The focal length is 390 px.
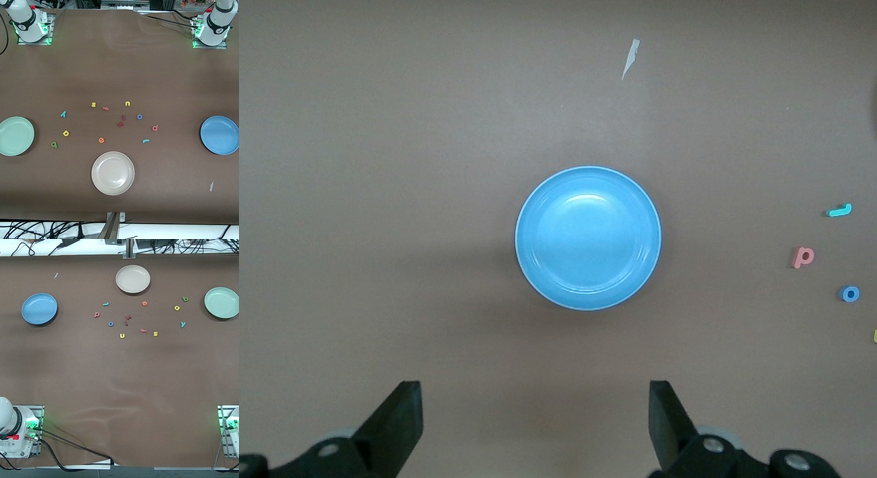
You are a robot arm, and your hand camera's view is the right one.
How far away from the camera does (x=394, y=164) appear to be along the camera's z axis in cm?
51.8

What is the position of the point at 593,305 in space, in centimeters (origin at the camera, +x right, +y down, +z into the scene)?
(4.5, 8.8, 53.9)

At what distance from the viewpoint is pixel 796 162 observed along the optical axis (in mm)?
539

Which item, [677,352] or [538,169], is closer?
[538,169]

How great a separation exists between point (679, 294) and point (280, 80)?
610mm

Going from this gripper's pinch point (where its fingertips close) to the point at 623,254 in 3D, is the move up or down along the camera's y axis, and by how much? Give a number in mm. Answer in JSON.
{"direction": "up", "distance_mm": 47}

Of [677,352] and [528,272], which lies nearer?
[528,272]

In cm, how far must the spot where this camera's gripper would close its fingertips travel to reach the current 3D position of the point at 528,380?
43.4

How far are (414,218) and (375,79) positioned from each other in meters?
0.187

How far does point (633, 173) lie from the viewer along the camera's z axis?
20.97 inches

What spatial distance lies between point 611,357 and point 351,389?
1.266ft

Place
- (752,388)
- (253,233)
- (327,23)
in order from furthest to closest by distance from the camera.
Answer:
(752,388)
(253,233)
(327,23)

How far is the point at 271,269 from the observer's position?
533mm

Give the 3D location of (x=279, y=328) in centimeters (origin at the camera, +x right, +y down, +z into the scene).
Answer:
(-40.3, 12.3, 54.7)

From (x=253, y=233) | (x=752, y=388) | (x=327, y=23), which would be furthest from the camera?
(x=752, y=388)

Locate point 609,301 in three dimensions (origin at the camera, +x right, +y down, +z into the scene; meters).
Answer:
(0.067, 0.081, 0.540)

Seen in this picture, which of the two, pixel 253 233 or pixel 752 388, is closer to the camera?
pixel 253 233

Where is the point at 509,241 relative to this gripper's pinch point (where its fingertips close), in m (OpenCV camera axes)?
(-0.062, -0.065, 0.376)

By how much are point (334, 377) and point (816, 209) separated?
0.742 meters

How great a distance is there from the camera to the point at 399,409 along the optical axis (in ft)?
0.422

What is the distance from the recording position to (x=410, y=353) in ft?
1.838

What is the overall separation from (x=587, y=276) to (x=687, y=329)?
173 mm

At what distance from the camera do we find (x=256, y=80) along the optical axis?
19.47 inches

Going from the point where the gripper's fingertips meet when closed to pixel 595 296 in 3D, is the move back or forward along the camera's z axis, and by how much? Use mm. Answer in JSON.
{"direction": "forward", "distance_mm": 378}

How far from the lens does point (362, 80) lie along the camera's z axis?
1.639 feet

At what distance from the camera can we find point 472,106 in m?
0.510

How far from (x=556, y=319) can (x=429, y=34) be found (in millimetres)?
417
